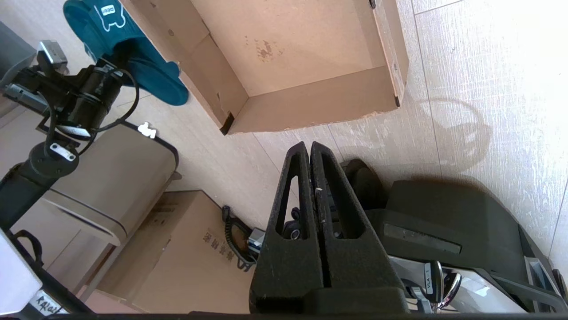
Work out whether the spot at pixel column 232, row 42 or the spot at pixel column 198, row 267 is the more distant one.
the spot at pixel column 198, row 267
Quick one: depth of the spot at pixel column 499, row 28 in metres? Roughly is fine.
0.38 m
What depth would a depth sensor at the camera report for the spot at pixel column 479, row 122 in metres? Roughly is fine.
0.49 m
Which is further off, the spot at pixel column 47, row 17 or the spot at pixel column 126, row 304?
the spot at pixel column 126, row 304
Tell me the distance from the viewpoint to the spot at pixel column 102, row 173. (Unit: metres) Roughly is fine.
0.83 m
